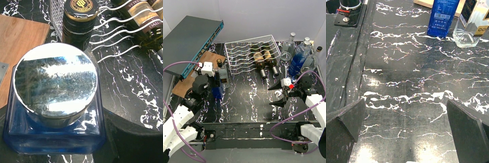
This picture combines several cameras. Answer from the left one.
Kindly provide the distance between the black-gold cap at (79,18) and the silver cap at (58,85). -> My estimate is 71 millimeters.
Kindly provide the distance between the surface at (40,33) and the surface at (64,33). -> My estimate is 329 millimeters.
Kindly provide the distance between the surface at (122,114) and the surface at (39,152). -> My estimate is 320 millimeters.
